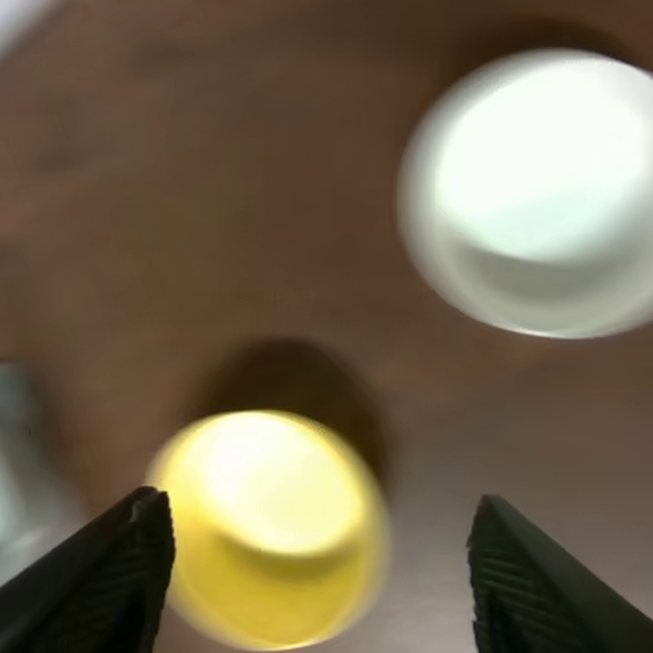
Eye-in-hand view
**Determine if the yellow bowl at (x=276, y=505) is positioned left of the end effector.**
Yep.

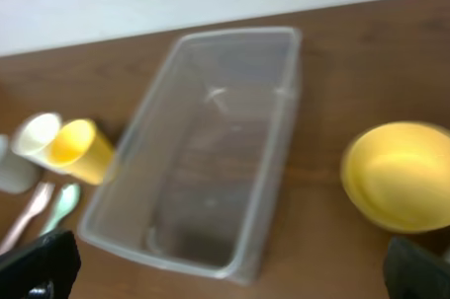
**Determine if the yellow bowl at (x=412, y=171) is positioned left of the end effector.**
Nope.

